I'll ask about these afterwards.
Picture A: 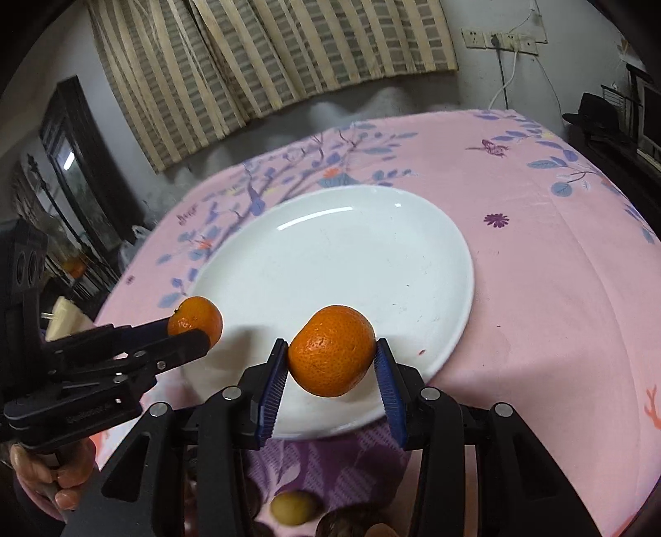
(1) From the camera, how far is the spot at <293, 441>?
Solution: 5.5 inches
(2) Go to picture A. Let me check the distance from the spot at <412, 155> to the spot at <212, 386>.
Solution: 15.5 inches
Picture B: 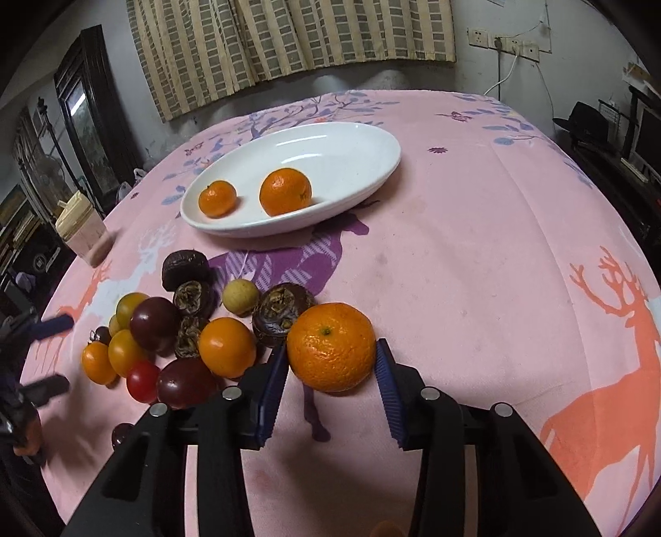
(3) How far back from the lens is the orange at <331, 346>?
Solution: 4.2 inches
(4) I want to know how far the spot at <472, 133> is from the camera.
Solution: 11.6 inches
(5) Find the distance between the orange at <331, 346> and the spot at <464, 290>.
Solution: 3.8 inches
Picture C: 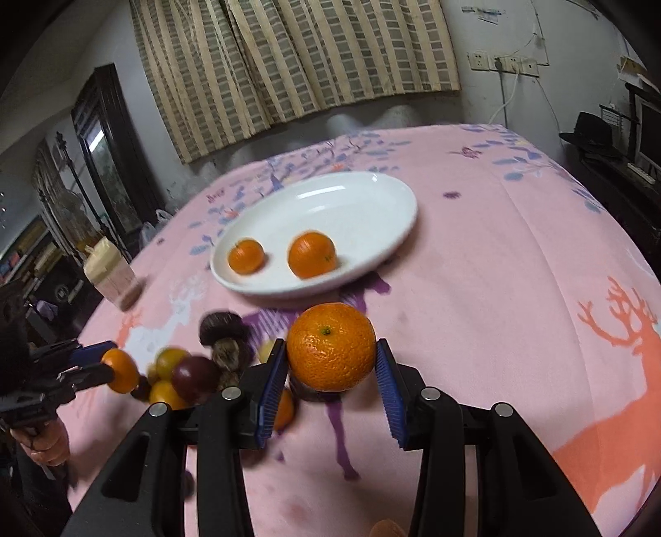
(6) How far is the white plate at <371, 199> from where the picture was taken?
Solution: 12.9 inches
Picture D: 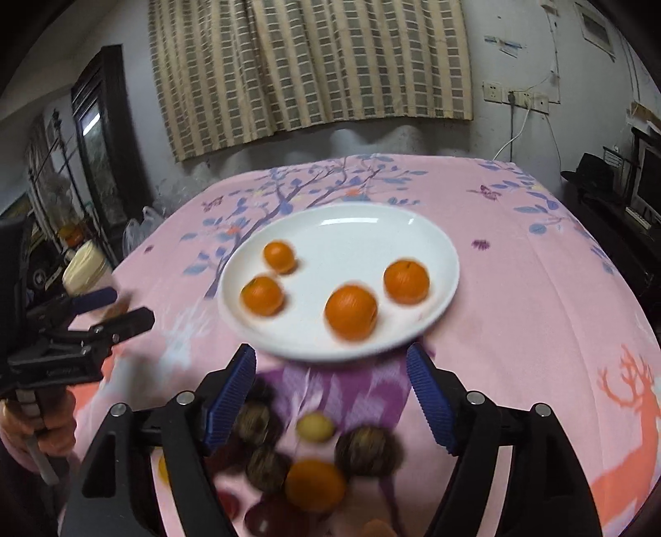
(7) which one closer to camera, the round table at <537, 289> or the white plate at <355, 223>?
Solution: The round table
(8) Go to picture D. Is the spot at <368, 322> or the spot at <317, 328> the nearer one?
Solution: The spot at <368, 322>
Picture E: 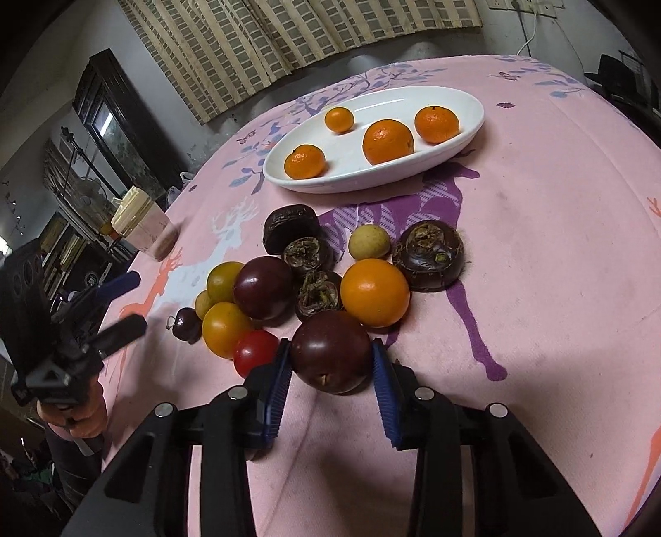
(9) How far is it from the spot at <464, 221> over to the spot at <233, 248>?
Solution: 8.6 inches
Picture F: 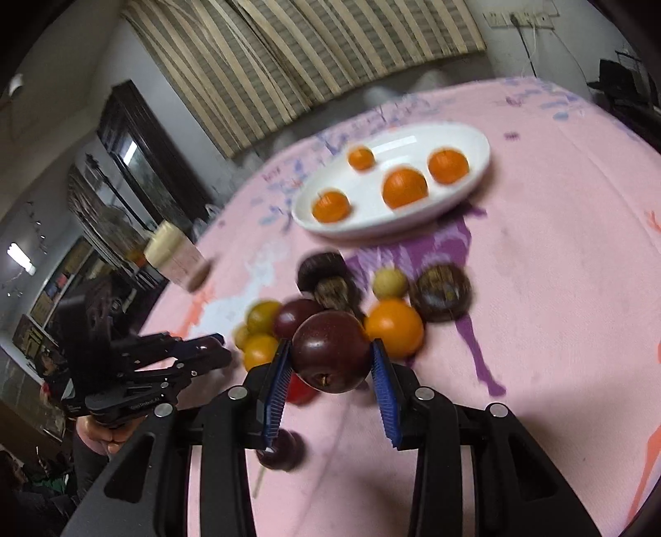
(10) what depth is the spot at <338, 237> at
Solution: 9.5 inches
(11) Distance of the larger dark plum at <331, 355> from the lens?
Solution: 4.0 inches
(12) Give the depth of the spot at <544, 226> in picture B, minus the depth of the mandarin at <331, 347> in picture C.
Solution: 2.1 inches
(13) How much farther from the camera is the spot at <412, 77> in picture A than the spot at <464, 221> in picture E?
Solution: 20.8 inches
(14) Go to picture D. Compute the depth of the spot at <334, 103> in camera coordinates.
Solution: 33.5 inches
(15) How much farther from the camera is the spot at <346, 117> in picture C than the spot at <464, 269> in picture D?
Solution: 26.7 inches
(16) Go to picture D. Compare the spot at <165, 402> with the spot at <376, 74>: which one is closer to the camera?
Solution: The spot at <165, 402>
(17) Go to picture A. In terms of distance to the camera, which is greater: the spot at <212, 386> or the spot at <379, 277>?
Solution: The spot at <379, 277>
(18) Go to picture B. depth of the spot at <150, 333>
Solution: 5.6 inches
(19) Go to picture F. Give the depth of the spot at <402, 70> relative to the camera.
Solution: 29.7 inches
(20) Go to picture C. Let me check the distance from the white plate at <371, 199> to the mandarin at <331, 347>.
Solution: 10.5 inches
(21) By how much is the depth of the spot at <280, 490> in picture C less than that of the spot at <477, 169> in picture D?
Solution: 14.7 inches
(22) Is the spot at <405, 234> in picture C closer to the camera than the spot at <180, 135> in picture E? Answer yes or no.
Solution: Yes
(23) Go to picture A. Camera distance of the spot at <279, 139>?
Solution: 36.8 inches
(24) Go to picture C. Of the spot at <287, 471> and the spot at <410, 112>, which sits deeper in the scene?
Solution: The spot at <410, 112>
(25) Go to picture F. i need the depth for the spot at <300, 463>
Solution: 5.1 inches
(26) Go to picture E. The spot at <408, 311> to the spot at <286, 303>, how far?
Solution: 2.9 inches
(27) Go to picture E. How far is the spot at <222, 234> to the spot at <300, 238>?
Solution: 6.1 inches
